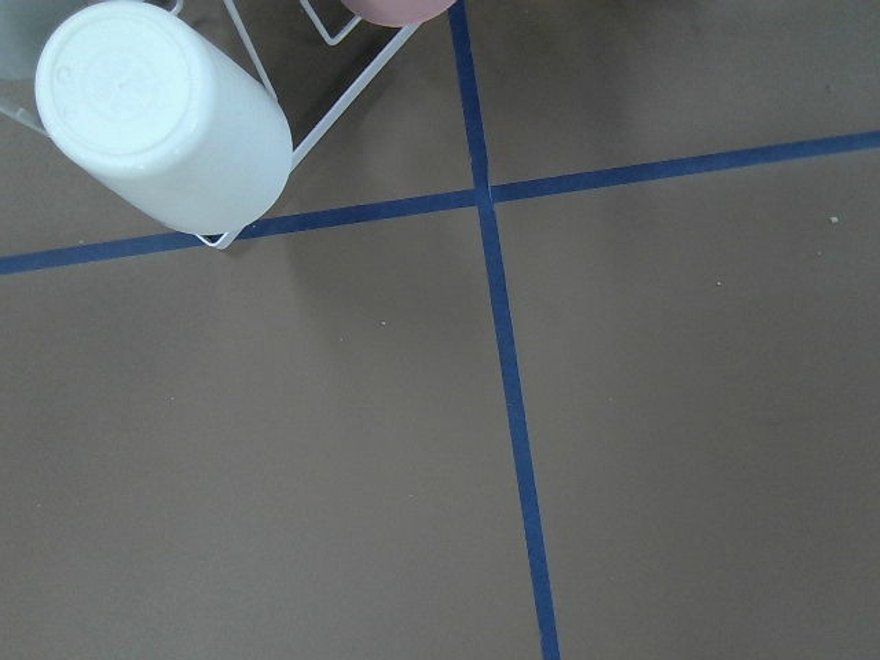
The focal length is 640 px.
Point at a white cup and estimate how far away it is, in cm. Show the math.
Pixel: (142, 102)
Opposite edges: (108, 187), (217, 50)
Apparent span = √((217 - 108)² + (187 - 50)²) = 175 px
Real span ≈ 5.9 cm
Distance from the camera = focal length · real span / apparent span = 640 · 5.9 / 175 = 21.6 cm
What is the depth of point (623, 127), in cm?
36.1
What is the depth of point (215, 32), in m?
0.358
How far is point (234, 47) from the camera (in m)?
0.358
